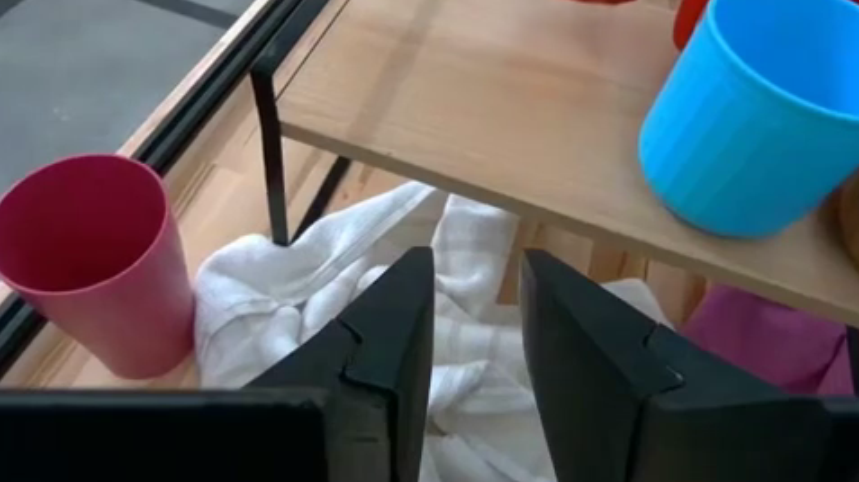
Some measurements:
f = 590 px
[INFO] TCP correction for the white cloth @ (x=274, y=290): left by 4.4 inches, then down by 5.5 inches
[INFO] the blue mug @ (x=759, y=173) distance from fingertips: 6.8 inches
[INFO] the white cloth forward offset from the jaw tips along the tool axis: 8.9 inches
